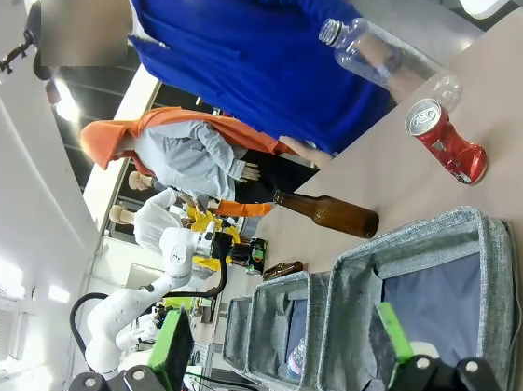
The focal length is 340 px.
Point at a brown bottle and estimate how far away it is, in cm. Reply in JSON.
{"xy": [341, 216], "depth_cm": 56.4}
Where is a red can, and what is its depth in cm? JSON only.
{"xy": [461, 157], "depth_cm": 36.7}
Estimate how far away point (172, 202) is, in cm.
272.4
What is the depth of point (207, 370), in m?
2.215
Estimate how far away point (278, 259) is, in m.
1.050
